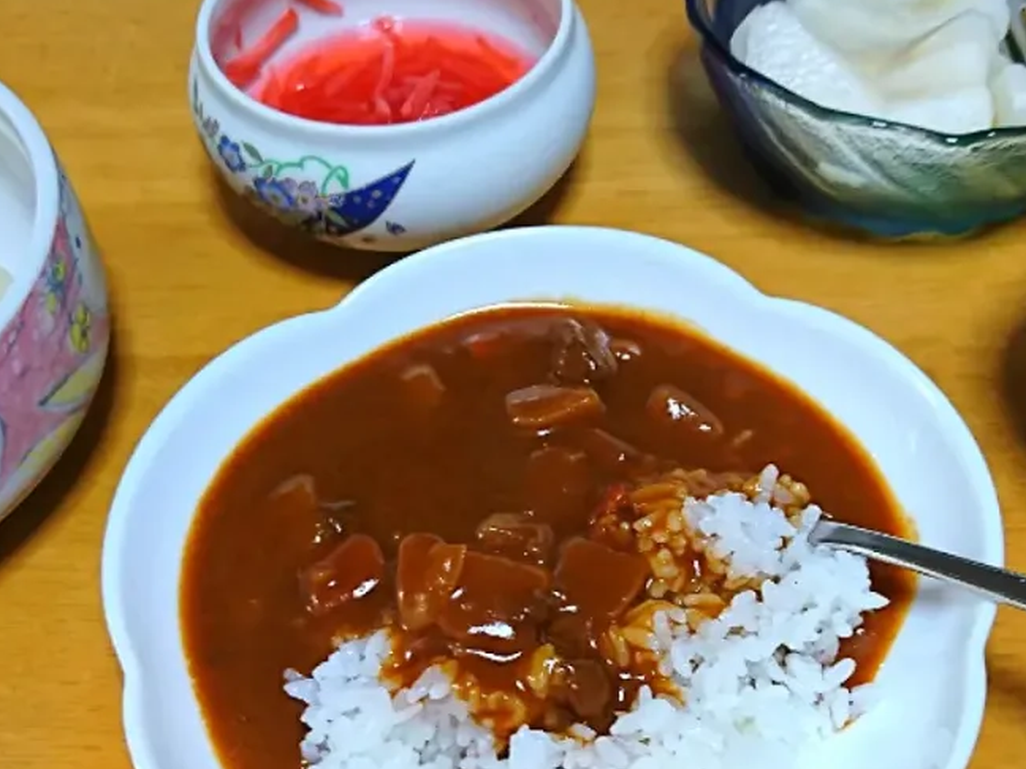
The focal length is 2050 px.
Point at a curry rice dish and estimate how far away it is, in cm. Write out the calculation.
Location: (537, 603)
Endpoints: (189, 647), (904, 578)
Span in the image = √((904 - 189)² + (647 - 578)²) = 718 px
Physical span ≈ 14.1 cm
Distance = focal length × physical span / span in the image = 2050 × 14.1 / 718 = 40.3 cm
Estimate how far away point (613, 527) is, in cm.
41.2
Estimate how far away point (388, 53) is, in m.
0.49
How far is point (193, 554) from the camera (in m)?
0.41
